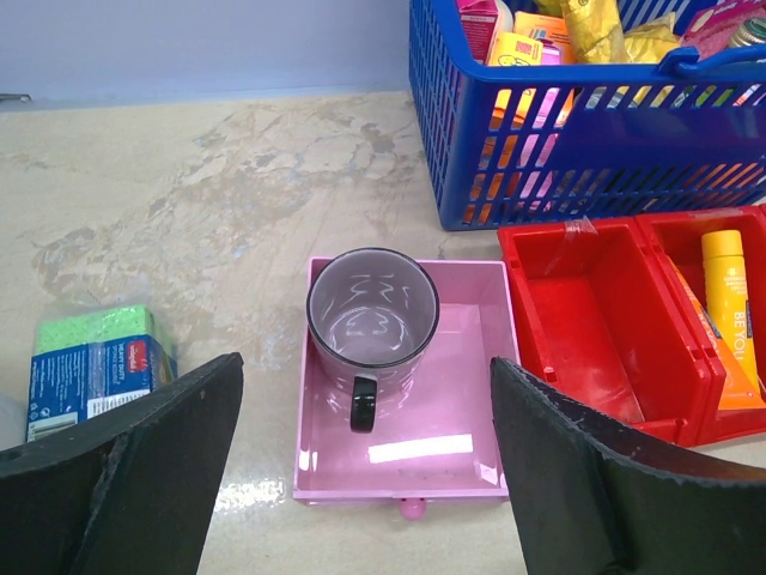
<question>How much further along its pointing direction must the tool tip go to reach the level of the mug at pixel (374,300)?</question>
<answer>16.2 centimetres</answer>
